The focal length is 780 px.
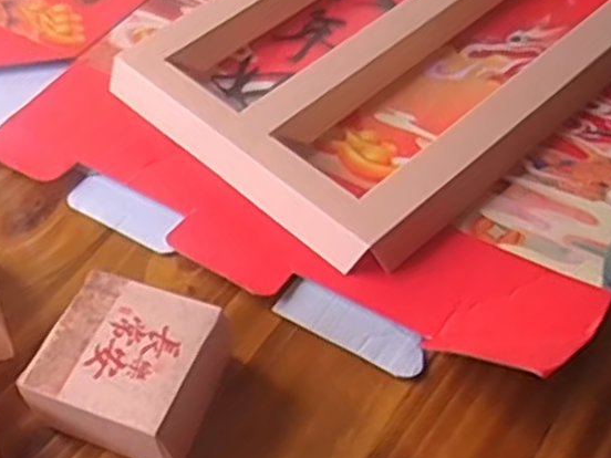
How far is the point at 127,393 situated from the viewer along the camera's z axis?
0.403 m

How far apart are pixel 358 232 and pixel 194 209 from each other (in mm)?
122

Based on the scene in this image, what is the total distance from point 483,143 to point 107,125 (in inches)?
11.00

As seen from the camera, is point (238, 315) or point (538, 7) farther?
point (538, 7)

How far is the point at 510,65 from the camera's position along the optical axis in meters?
0.640

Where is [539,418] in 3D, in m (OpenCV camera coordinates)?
(0.134, 0.111, 0.454)

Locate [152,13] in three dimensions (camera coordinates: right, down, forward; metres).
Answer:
(-0.137, -0.188, 0.695)

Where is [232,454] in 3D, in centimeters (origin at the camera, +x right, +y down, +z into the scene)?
(-4.3, 13.1, 43.9)

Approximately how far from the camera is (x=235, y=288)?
0.504 metres

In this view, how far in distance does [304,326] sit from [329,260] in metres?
0.048

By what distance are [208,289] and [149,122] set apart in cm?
15.9

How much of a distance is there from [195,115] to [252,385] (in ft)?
0.704

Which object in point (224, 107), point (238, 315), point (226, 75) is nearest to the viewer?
point (238, 315)

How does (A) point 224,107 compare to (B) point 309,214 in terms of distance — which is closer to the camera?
(B) point 309,214

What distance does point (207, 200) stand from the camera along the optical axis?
1.815ft

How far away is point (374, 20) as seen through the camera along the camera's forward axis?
2.191ft

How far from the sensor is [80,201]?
0.560m

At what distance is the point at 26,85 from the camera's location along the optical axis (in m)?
0.636

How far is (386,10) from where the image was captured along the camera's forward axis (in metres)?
0.691

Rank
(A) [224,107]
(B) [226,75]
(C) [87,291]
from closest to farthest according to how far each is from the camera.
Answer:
(C) [87,291]
(A) [224,107]
(B) [226,75]

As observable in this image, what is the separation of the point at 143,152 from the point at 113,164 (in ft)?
0.079

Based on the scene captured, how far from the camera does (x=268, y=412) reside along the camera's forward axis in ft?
1.493
